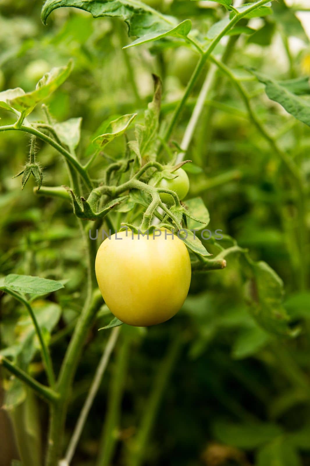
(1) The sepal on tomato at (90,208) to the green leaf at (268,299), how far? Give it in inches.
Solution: Roughly 7.5in
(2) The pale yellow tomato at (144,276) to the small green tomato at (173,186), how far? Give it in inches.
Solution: Roughly 2.9in
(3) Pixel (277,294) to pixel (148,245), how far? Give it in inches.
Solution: Roughly 6.3in
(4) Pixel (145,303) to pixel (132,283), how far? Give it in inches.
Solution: Roughly 0.6in
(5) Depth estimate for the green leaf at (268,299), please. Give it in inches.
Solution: Roughly 19.4in
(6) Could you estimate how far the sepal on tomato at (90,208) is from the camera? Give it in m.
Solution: Roughly 0.375m
